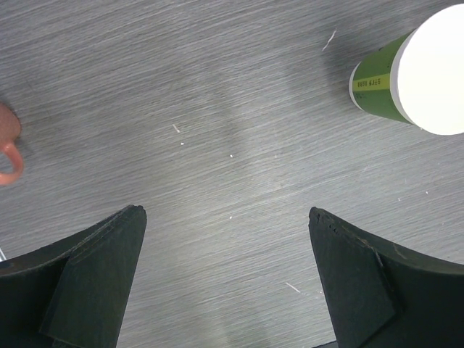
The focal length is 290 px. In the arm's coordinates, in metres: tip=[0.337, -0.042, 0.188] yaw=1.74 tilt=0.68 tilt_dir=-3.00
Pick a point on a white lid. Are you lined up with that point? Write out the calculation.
White lid: at (431, 70)
Going straight down, the gripper lands at: (223, 161)
Gap right in the image ≈ 0.146 m
Gap up in the image ≈ 0.082 m
Image right, in the arm's axes = (cos(yaw), sin(yaw)) = (cos(1.74), sin(1.74)) = (-0.168, 0.986)
Image up, in the arm's axes = (-sin(yaw), cos(yaw)) = (-0.986, -0.168)
Move = gap right × image right + gap up × image up = 0.146 × (-0.168, 0.986) + 0.082 × (-0.986, -0.168) = (-0.105, 0.130) m
Goal = tip + move = (0.337, -0.042) + (-0.105, 0.130) = (0.232, 0.088) m
Length of the move = √((-0.105)² + 0.130²) = 0.167 m
Lined up (within 0.02 m)? 0.167 ≥ 0.02, so no
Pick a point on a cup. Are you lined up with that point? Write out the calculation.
Cup: at (10, 127)
Going straight down, the gripper lands at: (223, 161)
Gap right in the image ≈ -0.211 m
Gap up in the image ≈ 0.037 m
Image right, in the arm's axes = (cos(yaw), sin(yaw)) = (cos(1.74), sin(1.74)) = (-0.168, 0.986)
Image up, in the arm's axes = (-sin(yaw), cos(yaw)) = (-0.986, -0.168)
Move = gap right × image right + gap up × image up = -0.211 × (-0.168, 0.986) + 0.037 × (-0.986, -0.168) = (-0.001, -0.214) m
Goal = tip + move = (0.337, -0.042) + (-0.001, -0.214) = (0.336, -0.256) m
Length of the move = √((-0.001)² + (-0.214)²) = 0.214 m
Lined up (within 0.02 m)? 0.214 ≥ 0.02, so no
